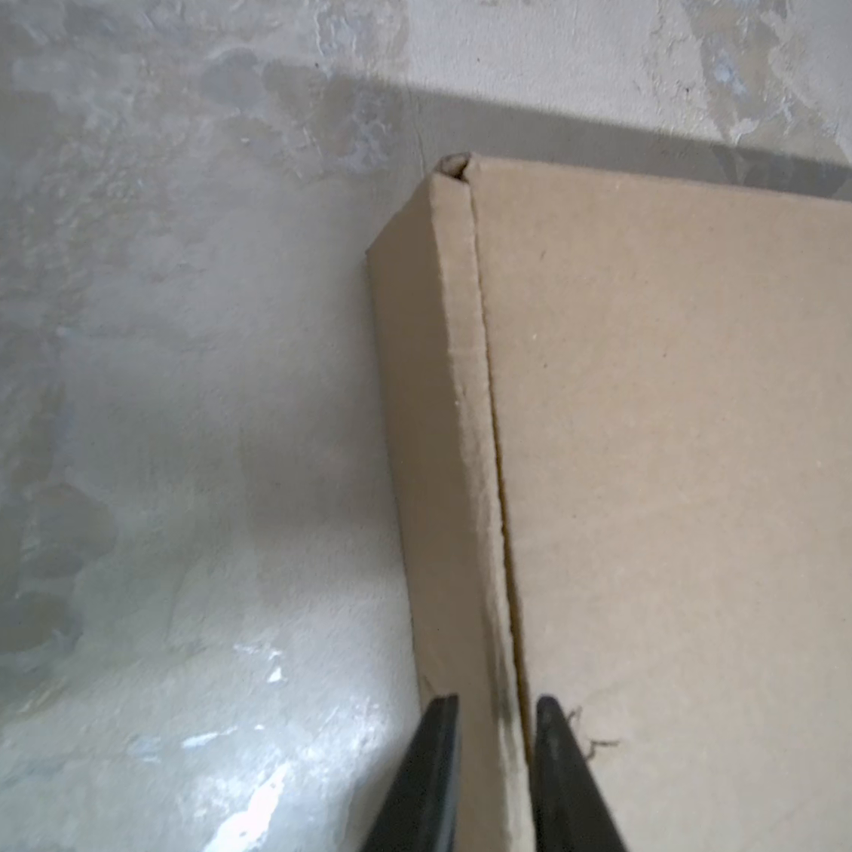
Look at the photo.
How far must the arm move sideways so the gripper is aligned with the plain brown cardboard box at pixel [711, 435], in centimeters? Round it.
6 centimeters to the right.
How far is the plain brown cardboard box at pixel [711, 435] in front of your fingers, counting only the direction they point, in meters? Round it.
0.05 meters.
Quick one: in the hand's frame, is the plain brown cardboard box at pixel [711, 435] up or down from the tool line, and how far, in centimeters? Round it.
3 centimeters up.
